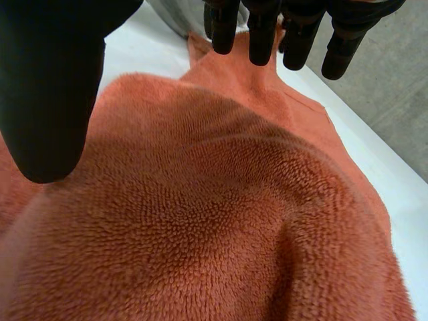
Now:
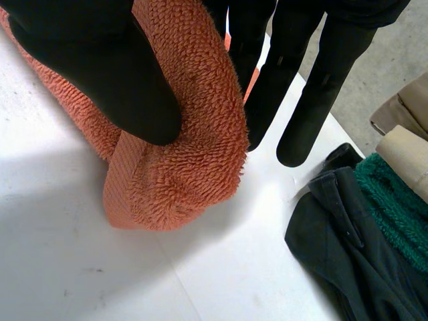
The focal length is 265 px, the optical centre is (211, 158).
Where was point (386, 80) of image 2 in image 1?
out of view
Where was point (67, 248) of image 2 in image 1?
out of view
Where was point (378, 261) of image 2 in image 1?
out of view
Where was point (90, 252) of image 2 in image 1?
out of view
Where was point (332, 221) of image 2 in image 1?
out of view
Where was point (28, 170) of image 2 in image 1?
out of view
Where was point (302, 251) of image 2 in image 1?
out of view
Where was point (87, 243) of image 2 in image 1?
out of view
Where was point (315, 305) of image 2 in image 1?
out of view
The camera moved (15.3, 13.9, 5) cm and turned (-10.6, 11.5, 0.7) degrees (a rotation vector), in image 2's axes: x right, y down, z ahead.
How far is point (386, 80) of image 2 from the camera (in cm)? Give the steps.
In image 1: out of view, so can't triangulate
Depth ≈ 51.0 cm
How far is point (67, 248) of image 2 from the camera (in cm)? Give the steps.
In image 1: out of view, so can't triangulate
Depth ≈ 11.0 cm
